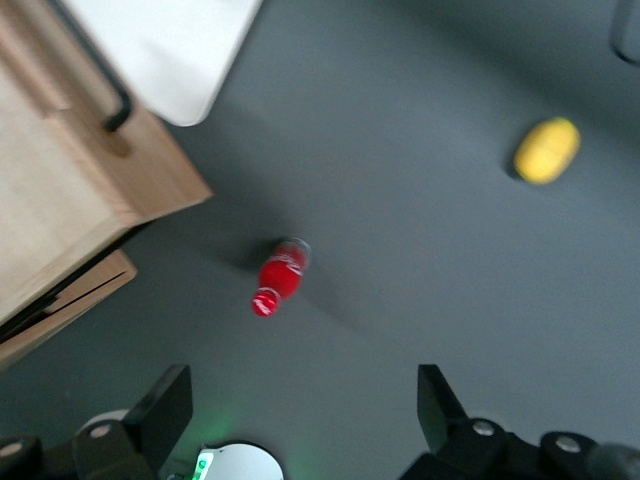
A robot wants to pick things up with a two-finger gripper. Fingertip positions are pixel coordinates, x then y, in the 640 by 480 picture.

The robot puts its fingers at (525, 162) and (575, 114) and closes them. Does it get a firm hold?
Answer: No

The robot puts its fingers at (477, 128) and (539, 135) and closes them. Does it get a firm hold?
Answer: No

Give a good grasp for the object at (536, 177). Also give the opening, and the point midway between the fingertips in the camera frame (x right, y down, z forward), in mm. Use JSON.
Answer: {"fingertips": [[516, 131], [566, 169]], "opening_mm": 87, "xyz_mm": [291, -120, 513]}

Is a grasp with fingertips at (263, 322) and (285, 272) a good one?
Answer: Yes

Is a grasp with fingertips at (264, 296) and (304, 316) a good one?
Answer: No

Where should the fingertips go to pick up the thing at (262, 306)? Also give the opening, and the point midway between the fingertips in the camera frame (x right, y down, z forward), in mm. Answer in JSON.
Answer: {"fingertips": [[267, 270], [270, 319]], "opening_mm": 62, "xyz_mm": [-66, 65, 453]}

